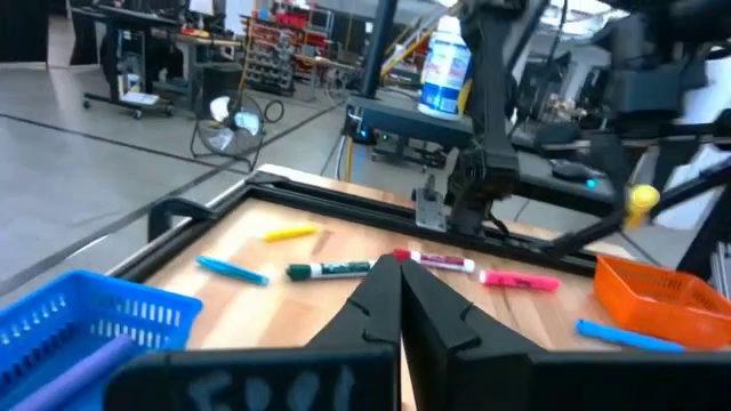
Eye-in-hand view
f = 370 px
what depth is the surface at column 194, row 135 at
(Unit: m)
approx. 3.11 meters
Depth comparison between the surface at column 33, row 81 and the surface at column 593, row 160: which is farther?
the surface at column 33, row 81
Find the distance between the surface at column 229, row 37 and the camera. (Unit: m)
approx. 4.20 meters
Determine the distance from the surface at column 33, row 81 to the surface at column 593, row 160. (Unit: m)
approx. 5.07 meters
